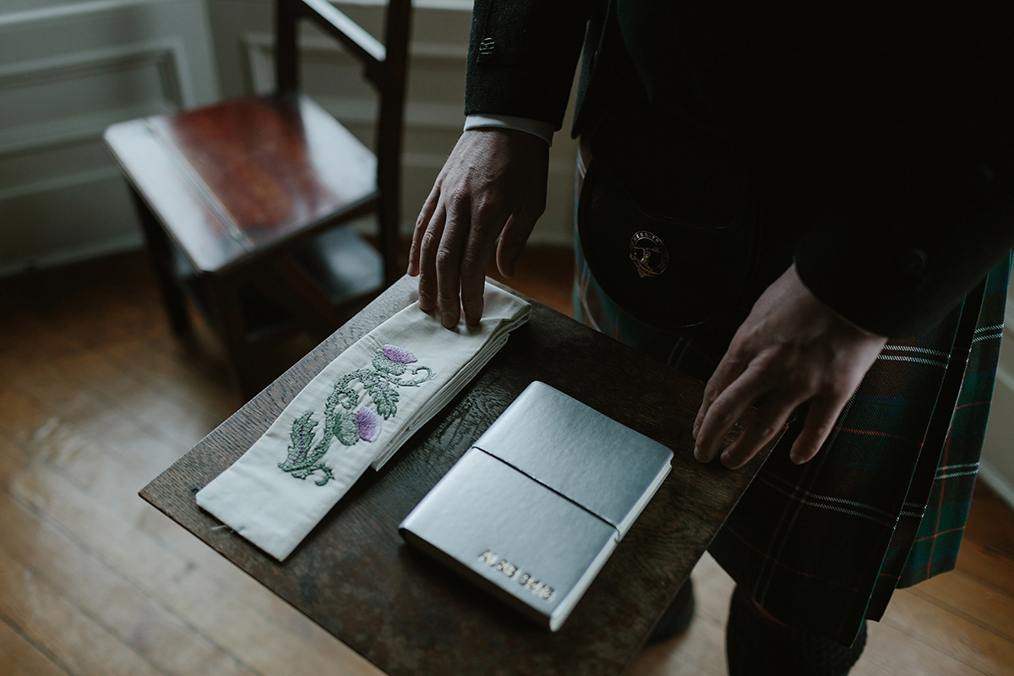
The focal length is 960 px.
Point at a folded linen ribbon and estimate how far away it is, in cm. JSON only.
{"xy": [355, 421], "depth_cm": 80.3}
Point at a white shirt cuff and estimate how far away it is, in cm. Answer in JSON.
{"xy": [511, 123], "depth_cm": 87.9}
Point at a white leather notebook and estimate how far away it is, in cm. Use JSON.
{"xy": [538, 503], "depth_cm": 73.2}
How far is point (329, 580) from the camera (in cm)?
71.3
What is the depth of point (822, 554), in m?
0.94
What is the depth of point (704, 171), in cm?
82.7
